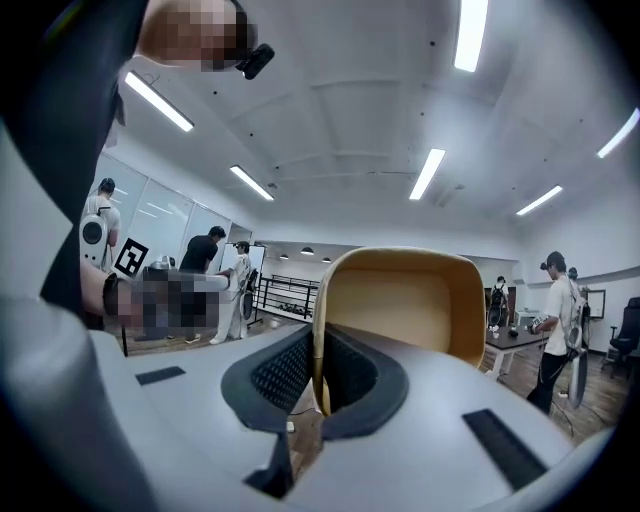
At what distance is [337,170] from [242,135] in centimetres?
227.5

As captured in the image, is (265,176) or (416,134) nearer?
(416,134)

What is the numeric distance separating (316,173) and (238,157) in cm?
195.5

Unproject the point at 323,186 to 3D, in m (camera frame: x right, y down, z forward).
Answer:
(0.072, -1.885, 4.117)

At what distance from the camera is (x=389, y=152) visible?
8.470 feet

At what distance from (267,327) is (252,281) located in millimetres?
1424

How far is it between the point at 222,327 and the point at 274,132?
366.4cm

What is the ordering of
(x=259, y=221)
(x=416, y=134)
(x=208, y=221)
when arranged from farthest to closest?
1. (x=259, y=221)
2. (x=208, y=221)
3. (x=416, y=134)

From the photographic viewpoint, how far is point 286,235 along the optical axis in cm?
442.1

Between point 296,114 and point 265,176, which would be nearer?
point 296,114

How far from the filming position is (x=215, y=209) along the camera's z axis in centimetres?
333.4

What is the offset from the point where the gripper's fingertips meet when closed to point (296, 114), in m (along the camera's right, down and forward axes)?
(-0.416, -2.443, 1.964)

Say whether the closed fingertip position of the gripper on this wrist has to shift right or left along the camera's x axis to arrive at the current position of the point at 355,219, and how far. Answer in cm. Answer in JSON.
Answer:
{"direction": "right", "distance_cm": 94.2}

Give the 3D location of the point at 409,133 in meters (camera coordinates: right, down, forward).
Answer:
(1.526, -2.057, 1.996)

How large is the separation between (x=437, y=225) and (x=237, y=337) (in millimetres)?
5147

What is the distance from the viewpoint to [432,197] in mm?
3281

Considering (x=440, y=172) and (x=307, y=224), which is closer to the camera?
(x=440, y=172)

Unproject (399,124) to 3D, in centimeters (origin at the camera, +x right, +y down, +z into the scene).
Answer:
(130.0, -212.4, 190.0)

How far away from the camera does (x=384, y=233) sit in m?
3.745

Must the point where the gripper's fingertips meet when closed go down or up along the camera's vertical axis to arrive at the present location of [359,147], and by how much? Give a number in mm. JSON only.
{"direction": "up", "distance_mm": 2163}

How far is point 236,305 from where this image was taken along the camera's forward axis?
227.7 centimetres

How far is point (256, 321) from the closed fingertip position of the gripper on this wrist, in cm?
353.8

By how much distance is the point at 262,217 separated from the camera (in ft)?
15.794

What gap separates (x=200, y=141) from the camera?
7.710 ft

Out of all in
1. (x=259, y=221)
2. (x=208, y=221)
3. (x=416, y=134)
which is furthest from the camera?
(x=259, y=221)

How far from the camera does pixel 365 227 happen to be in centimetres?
389.2

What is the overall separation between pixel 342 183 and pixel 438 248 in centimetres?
305.2
